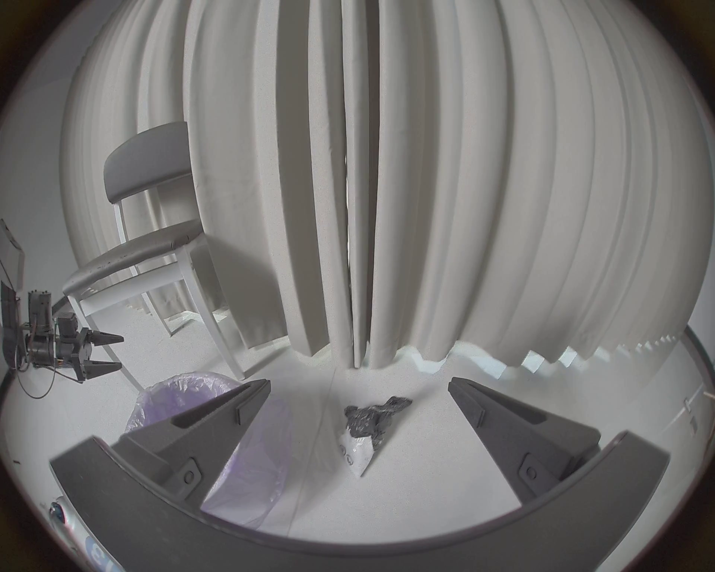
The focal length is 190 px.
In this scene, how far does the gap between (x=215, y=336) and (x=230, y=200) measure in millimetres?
339

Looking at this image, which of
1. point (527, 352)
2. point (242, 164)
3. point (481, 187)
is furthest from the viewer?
point (527, 352)

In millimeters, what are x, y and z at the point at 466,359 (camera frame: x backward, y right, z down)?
(-569, 363, 246)

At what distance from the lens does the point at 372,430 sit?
0.297 metres

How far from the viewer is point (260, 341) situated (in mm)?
610

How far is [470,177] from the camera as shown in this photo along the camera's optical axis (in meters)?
0.302

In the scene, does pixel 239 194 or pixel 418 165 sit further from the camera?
pixel 239 194

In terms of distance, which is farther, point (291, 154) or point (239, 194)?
point (239, 194)

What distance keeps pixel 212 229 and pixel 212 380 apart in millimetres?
354

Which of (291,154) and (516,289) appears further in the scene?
(516,289)

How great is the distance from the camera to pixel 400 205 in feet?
1.051

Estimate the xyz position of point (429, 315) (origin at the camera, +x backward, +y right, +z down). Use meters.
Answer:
(-0.492, 0.193, 0.079)

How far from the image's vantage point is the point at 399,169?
0.943 feet

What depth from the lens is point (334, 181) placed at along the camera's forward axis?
11.84 inches

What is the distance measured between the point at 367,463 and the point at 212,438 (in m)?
0.415

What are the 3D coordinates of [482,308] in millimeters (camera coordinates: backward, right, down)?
(-493, 359, 65)

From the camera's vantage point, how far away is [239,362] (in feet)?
1.838

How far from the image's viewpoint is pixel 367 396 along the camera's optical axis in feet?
1.574

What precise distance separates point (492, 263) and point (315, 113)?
0.496 m

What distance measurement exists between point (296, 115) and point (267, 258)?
363mm

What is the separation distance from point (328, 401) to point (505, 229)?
613mm

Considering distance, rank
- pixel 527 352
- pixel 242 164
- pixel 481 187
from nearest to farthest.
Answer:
pixel 481 187
pixel 242 164
pixel 527 352

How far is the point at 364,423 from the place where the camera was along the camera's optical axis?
285 millimetres
